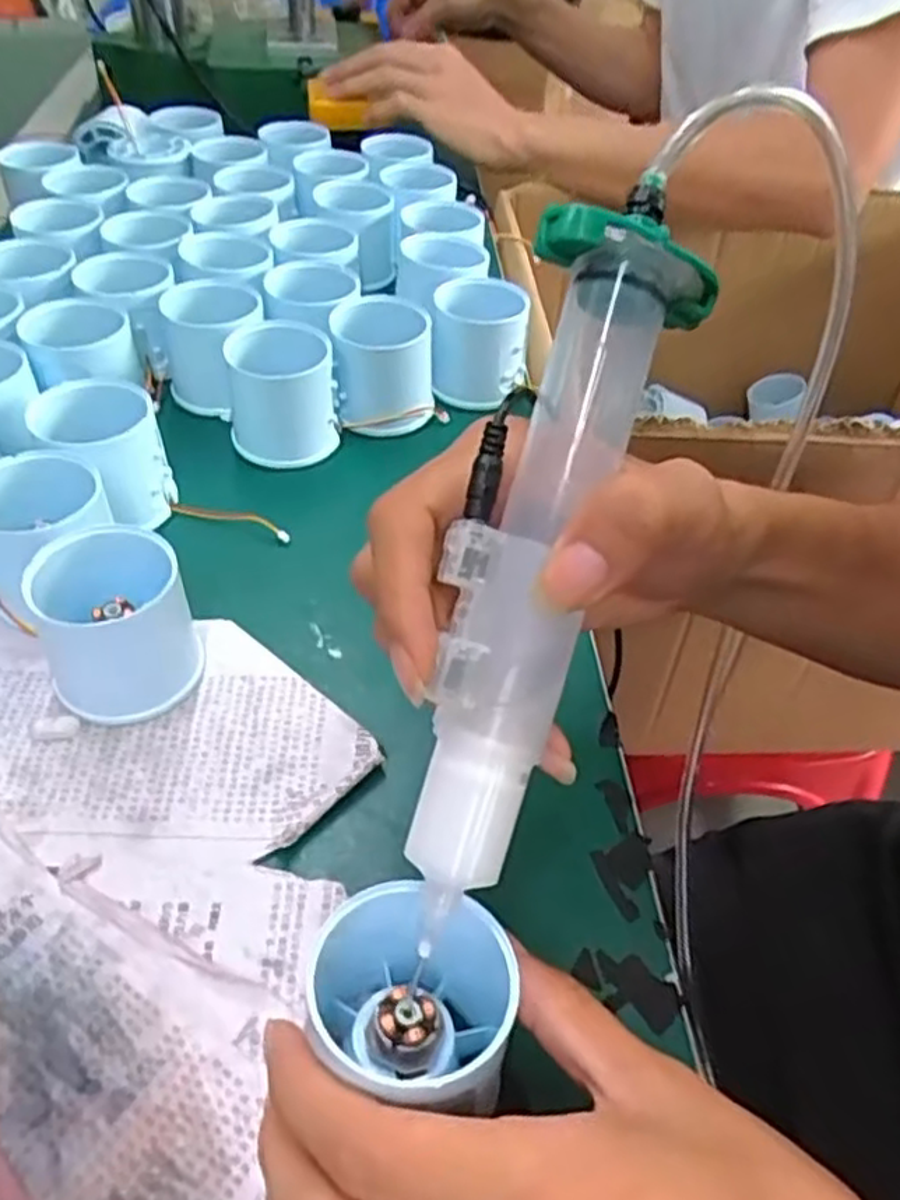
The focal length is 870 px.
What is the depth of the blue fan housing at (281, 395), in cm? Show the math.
Edge pixels: (279, 320), (279, 470)
Physical size ≈ 7.4 cm
Apparent size = 470 − 320 = 150 px
Depth = focal length × physical size ÷ apparent size = 870 × 7.4 ÷ 150 = 42.9 cm
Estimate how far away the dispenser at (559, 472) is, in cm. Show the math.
Edge pixels: (654, 169), (413, 990)
Physical size ≈ 21.5 cm
Apparent size = √((654 − 413)² + (990 − 169)²) = 856 px
Depth = focal length × physical size ÷ apparent size = 870 × 21.5 ÷ 856 = 21.9 cm
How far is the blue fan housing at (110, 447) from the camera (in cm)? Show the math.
Edge pixels: (40, 393), (169, 519)
Physical size ≈ 8.0 cm
Apparent size = √((169 − 40)² + (519 − 393)²) = 180 px
Depth = focal length × physical size ÷ apparent size = 870 × 8.0 ÷ 180 = 38.7 cm
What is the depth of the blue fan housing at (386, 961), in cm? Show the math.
Edge pixels: (412, 879), (412, 1108)
Physical size ≈ 5.9 cm
Apparent size = 1108 − 879 = 229 px
Depth = focal length × physical size ÷ apparent size = 870 × 5.9 ÷ 229 = 22.4 cm
